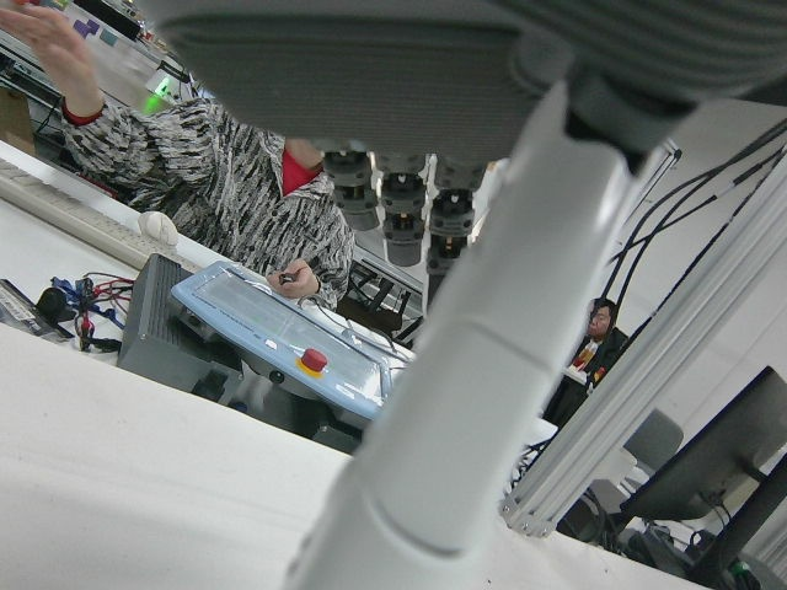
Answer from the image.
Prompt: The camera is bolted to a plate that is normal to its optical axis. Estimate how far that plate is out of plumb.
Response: 10 deg.

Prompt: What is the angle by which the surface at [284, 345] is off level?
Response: 2 deg.

